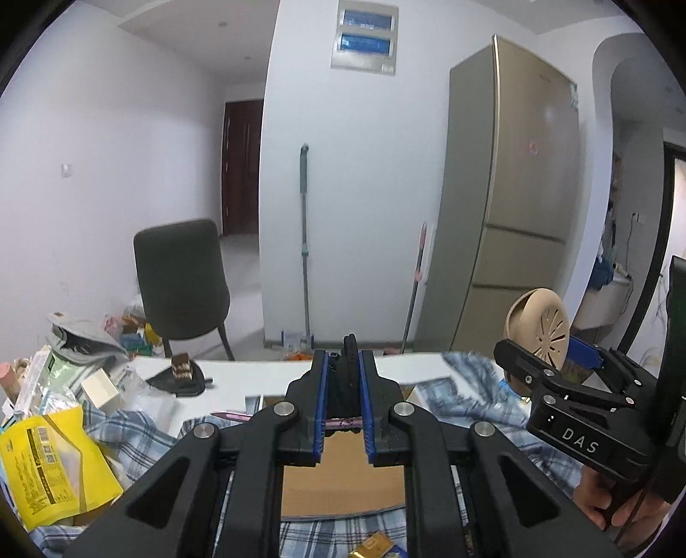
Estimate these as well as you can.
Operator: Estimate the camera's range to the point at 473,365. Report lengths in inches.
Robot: 19.3 in
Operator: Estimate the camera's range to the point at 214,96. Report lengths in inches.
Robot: 100.3 in
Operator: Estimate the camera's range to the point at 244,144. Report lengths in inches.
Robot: 128.4 in
